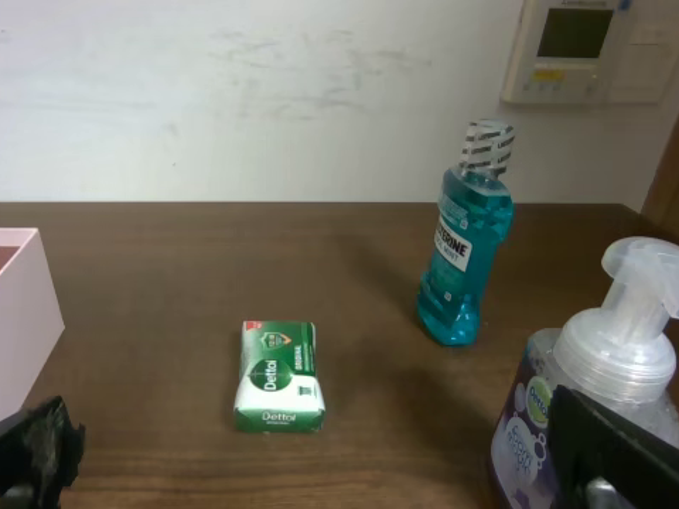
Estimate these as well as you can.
**Question:** If the pump bottle seen at 608,358 were picked up and set down right beside the teal mouthwash bottle seen at 476,202, would it have moved mostly toward the camera or away from the camera?
(a) toward the camera (b) away from the camera
**Answer:** b

**Question:** A robot reported the pump bottle seen at 608,358 as the less distant object compared with the green soap packet seen at 277,407. Was that report accurate?
(a) yes (b) no
**Answer:** a

**Question:** Moving the green soap packet seen at 277,407 only sideways to close the gap with the teal mouthwash bottle seen at 476,202, does it go left or right?
(a) right (b) left
**Answer:** a

**Question:** If you removed whichever of the teal mouthwash bottle seen at 476,202 or the green soap packet seen at 277,407 is further left in the image, which would remain?
(a) the green soap packet (b) the teal mouthwash bottle
**Answer:** b

